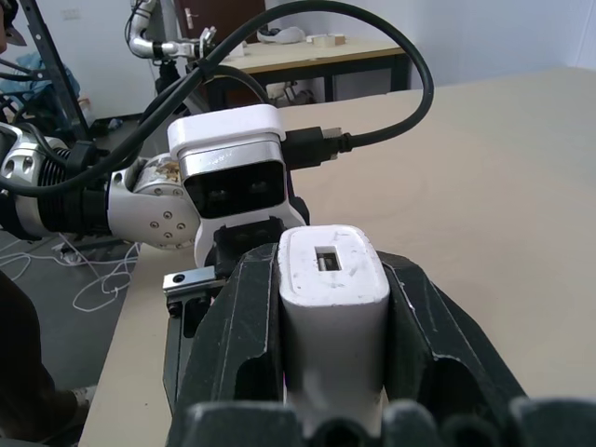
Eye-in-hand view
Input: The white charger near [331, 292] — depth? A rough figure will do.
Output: 69 mm
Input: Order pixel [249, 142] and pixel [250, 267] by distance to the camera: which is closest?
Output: pixel [250, 267]
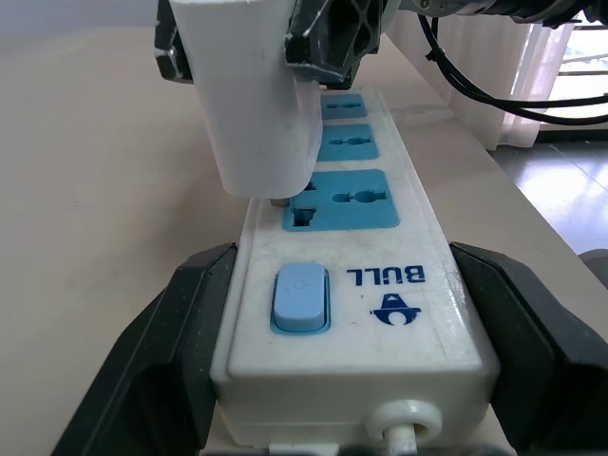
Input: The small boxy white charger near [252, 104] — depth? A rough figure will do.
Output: 72 mm
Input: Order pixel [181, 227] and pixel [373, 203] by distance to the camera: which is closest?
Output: pixel [373, 203]
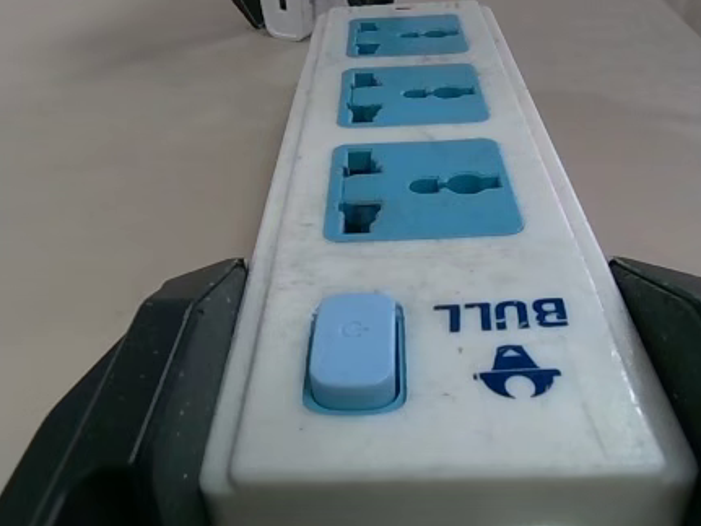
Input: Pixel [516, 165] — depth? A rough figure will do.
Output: 120 mm
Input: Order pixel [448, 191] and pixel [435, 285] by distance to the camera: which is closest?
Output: pixel [435, 285]
